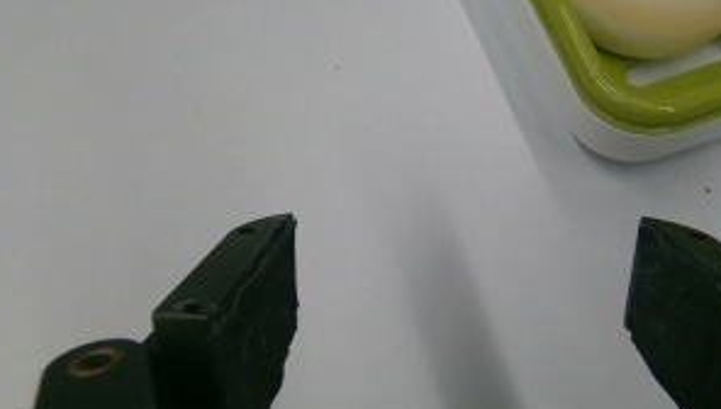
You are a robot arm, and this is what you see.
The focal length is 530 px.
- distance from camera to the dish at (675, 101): 138 millimetres
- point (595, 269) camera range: 162 millimetres
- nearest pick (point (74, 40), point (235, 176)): Point (235, 176)
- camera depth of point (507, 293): 164 millimetres
